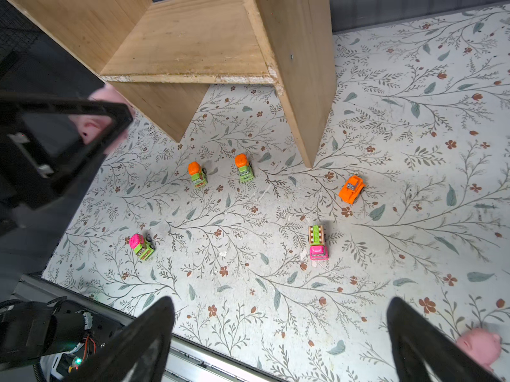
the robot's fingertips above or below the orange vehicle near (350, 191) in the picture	below
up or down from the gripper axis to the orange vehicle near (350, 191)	down
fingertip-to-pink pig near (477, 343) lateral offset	right 0.231m
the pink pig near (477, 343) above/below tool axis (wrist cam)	down 0.177m
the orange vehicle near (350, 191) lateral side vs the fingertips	right
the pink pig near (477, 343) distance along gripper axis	0.082m
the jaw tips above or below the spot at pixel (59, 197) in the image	below
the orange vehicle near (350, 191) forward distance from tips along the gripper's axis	0.260m
